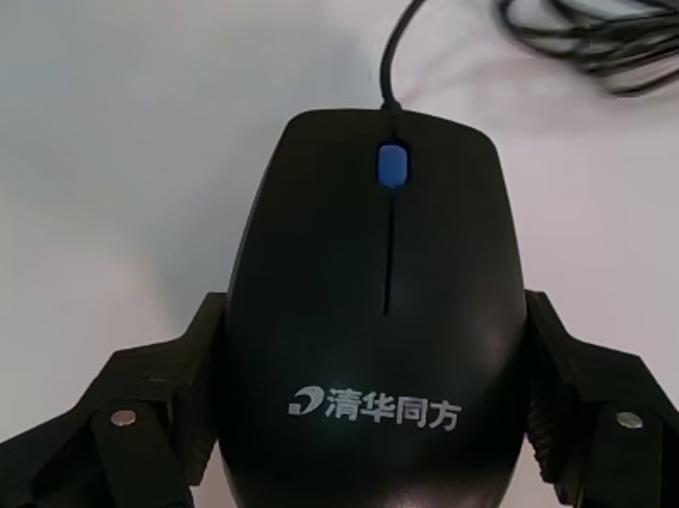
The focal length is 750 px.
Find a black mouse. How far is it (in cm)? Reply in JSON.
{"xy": [373, 387], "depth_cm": 12.4}
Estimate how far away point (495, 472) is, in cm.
13.2
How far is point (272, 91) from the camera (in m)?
0.240
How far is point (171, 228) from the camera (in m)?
0.215
